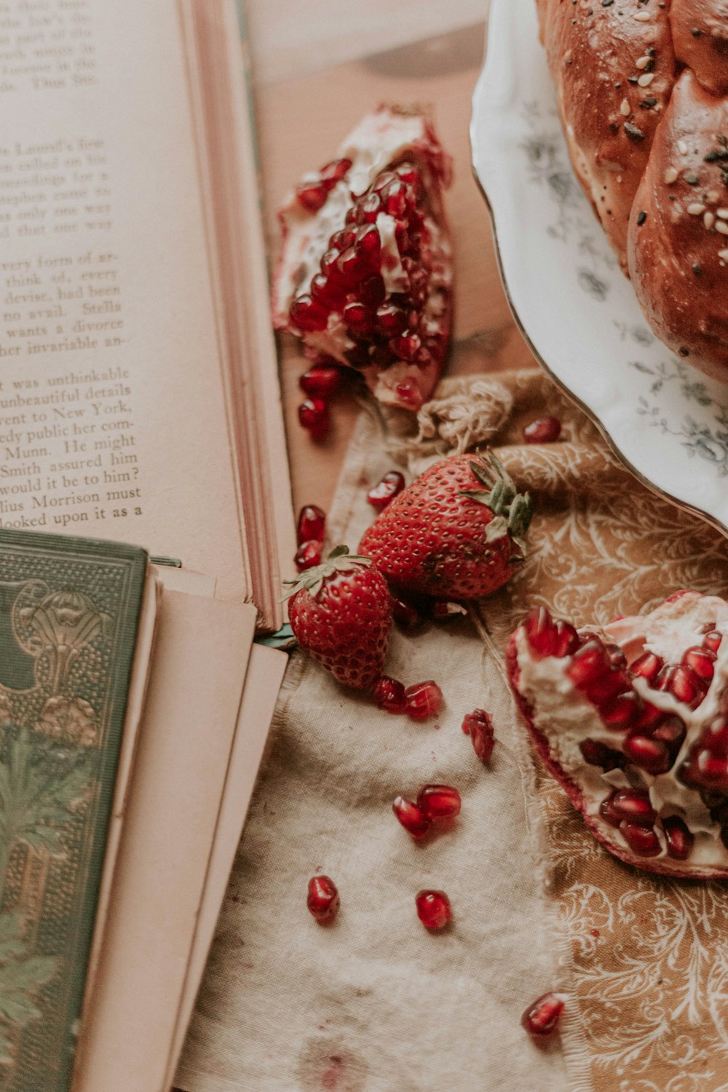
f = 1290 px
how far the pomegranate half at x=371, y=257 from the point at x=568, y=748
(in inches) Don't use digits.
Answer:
Five inches.
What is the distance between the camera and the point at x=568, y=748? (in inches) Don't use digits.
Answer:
Eleven inches.
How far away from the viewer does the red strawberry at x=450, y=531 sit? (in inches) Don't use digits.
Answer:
Eleven inches.
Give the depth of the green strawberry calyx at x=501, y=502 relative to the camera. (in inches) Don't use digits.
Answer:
Eleven inches.
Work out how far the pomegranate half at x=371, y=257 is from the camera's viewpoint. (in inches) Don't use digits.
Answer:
Twelve inches.
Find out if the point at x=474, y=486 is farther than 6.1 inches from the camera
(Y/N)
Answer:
Y.
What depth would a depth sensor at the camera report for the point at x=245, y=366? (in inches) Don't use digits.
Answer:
Twelve inches.
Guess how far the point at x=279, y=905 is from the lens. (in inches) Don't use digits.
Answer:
Eleven inches.
